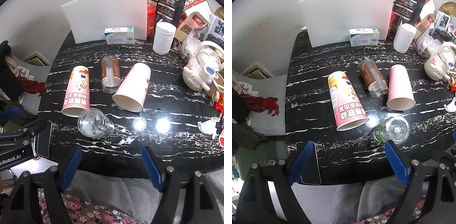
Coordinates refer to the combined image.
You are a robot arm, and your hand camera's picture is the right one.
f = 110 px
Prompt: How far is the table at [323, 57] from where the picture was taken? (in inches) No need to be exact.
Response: Approximately 16 in.

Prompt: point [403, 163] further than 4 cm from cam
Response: yes

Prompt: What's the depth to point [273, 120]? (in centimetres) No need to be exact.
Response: Its depth is about 67 cm.

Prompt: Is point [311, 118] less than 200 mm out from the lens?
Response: no

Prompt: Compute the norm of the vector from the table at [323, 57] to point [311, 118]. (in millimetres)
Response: Straight line: 261 mm.

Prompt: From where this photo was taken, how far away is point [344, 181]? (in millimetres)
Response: Around 287 mm.

